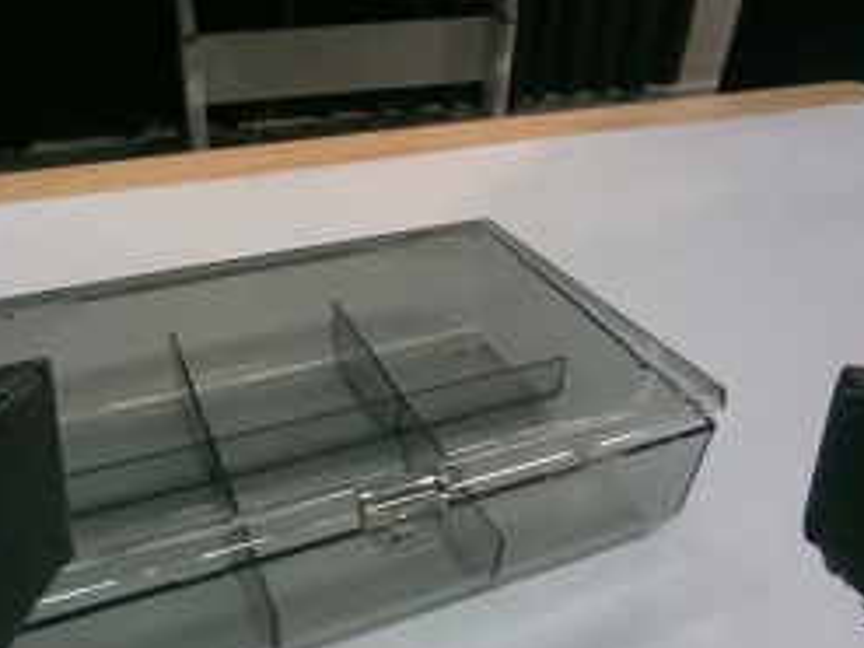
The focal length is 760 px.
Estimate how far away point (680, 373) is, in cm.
20.6
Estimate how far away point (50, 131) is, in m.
2.03
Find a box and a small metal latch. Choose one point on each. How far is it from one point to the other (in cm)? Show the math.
Box: at (376, 422), depth: about 24.2 cm
Small metal latch: at (407, 495), depth: about 17.2 cm
Gap in the image plane: about 1.3 cm
Depth gap = 24.2 - 17.2 = 7.0 cm
Straight-line distance = sqrt(gap in the image plane^2 + depth gap^2) = sqrt(1.3^2 + 7.0^2) = 7.1 cm
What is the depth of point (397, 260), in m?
0.28
